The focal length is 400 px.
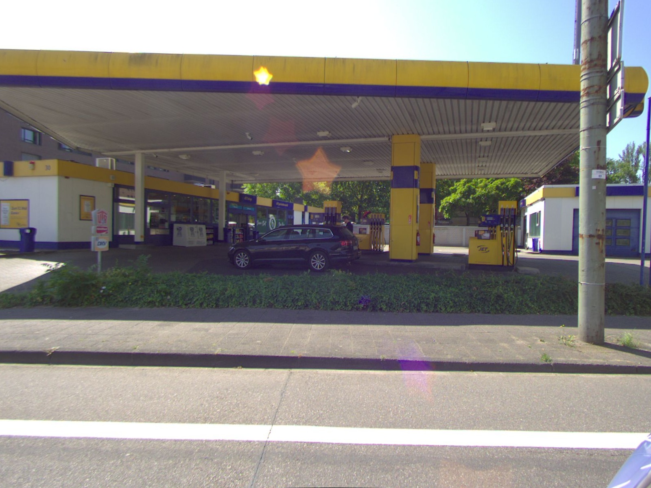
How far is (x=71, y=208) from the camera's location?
55.8ft

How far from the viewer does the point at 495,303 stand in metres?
7.63

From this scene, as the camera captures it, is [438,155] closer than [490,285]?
No

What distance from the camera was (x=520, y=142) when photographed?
15824 mm

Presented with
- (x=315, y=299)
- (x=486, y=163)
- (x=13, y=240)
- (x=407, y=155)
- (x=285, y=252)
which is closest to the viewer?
(x=315, y=299)

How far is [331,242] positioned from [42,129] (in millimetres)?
11787

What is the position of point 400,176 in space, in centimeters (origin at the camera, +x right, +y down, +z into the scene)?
(273, -237, 1463)

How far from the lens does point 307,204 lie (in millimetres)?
48904

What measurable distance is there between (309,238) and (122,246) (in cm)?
1087

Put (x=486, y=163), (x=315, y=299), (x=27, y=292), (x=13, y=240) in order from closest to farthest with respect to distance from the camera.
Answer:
(x=315, y=299) → (x=27, y=292) → (x=13, y=240) → (x=486, y=163)

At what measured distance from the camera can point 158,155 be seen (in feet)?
67.1

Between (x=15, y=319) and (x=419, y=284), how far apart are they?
283 inches

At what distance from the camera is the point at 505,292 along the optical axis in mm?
7730

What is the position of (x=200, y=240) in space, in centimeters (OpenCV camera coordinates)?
(-722, -18, 2352)

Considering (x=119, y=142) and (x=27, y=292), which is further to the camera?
(x=119, y=142)

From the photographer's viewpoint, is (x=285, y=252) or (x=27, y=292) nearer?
(x=27, y=292)

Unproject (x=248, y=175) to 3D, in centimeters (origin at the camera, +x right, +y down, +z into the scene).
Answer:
(-533, -457, 2819)

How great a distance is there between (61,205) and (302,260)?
10.8 m

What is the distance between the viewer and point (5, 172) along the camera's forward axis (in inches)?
665

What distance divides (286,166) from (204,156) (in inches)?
196

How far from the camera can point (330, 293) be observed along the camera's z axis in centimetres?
791

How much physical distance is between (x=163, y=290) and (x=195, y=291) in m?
0.58

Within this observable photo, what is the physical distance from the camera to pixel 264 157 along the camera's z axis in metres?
20.5
